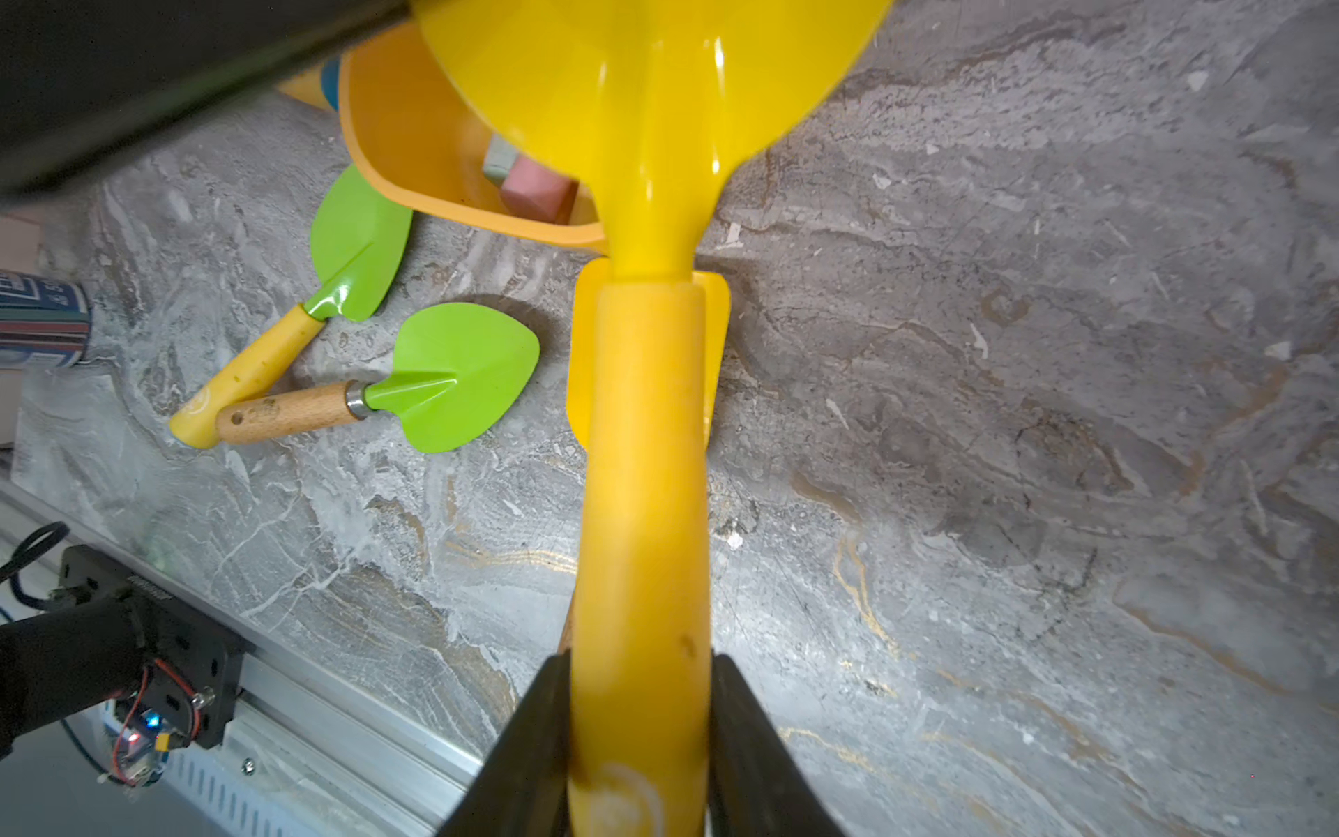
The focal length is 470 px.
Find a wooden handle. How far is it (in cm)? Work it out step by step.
Position in the image: (272, 416)
Edge pixels: (215, 428), (346, 402)
Apparent span = √((346 - 215)² + (428 - 402)²) = 134 px
True span ≈ 7.7 cm
Depth = focal length · true span / apparent span = 470 · 7.7 / 134 = 27.0 cm
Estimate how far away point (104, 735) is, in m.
0.351
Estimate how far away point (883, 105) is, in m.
0.187
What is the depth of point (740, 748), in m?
0.067
